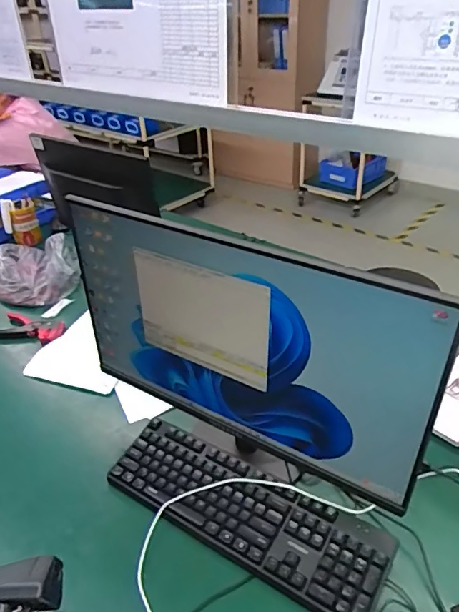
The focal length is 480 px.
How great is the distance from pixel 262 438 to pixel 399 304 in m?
0.33

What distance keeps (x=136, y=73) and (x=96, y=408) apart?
62.3 centimetres

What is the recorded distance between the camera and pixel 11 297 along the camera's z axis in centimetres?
130.5

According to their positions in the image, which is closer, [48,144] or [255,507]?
[255,507]

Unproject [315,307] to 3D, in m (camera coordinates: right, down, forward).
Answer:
(0.096, 0.002, 0.534)

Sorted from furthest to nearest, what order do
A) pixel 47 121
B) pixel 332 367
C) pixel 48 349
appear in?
pixel 47 121 → pixel 48 349 → pixel 332 367

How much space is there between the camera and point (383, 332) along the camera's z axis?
1.641 feet

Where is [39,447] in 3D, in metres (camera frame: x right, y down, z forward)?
(-0.361, 0.270, 0.901)

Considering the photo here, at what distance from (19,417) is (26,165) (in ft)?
4.85

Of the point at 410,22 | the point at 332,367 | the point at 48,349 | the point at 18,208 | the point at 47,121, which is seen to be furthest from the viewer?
the point at 47,121

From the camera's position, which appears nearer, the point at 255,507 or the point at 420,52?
the point at 420,52

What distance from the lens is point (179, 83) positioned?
1.914 feet

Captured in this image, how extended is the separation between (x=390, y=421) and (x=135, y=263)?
0.39m

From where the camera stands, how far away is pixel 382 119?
44.5 cm

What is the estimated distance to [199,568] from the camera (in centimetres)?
66.8

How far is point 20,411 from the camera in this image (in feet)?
3.27

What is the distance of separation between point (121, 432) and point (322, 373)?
463 mm

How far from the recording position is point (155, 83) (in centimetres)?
60.4

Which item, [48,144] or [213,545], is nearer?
[213,545]

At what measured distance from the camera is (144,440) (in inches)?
32.14

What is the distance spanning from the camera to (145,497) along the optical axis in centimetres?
74.5

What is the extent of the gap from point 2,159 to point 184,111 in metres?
1.93

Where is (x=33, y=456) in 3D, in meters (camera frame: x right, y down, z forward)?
(-0.365, 0.281, 0.881)
